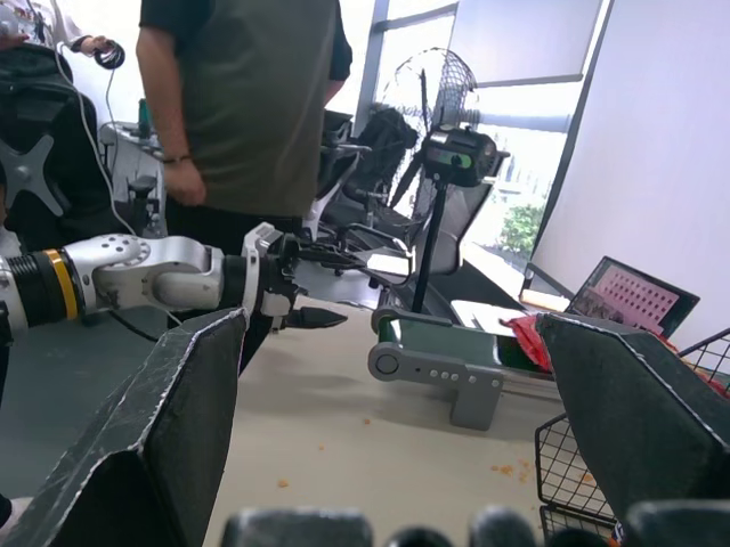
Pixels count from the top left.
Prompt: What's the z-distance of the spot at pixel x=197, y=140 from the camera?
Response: 92.1 cm, roughly.

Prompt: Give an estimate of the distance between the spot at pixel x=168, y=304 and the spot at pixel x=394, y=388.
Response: About 24.6 cm apart.

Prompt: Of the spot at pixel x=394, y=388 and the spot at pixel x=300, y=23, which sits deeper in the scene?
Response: Probably the spot at pixel x=300, y=23.

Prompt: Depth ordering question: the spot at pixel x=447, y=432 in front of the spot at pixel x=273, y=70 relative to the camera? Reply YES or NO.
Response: YES

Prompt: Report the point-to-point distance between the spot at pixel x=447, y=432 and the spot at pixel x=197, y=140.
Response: Roughly 76.3 cm.

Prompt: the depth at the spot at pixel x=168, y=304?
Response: Its depth is about 40.8 cm.

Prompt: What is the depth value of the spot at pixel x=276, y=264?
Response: It's 45.5 cm away.

